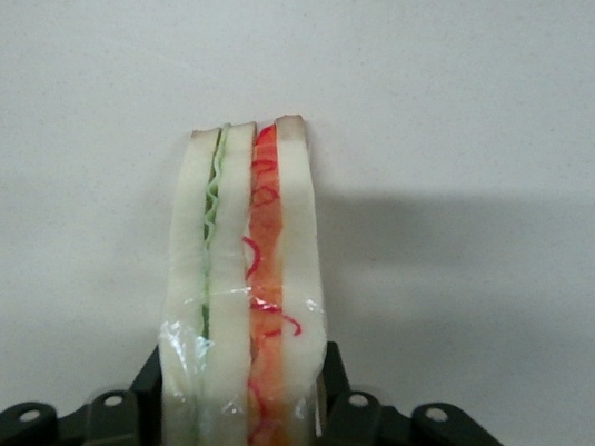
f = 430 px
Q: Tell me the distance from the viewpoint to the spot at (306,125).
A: The spot at (306,125) appears at a camera distance of 17.5cm.
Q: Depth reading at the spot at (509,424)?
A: From the lens, the spot at (509,424) is about 20.5cm away.
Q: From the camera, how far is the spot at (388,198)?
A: Measured from the camera, the spot at (388,198) is 18.2cm away.
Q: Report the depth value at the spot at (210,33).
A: The scene depth at the spot at (210,33) is 16.8cm.
